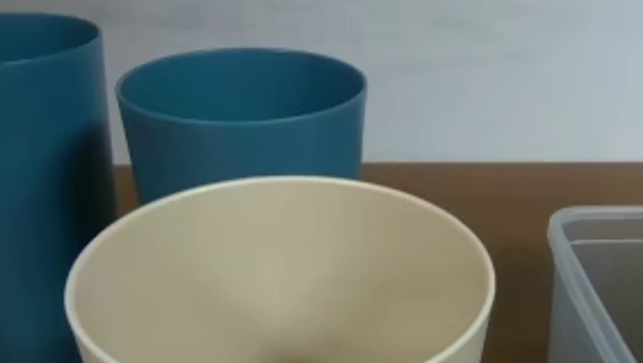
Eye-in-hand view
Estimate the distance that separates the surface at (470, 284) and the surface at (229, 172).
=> 11.3 centimetres.
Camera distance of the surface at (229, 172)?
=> 25.6 centimetres.
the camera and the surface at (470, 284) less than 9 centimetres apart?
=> Nope.
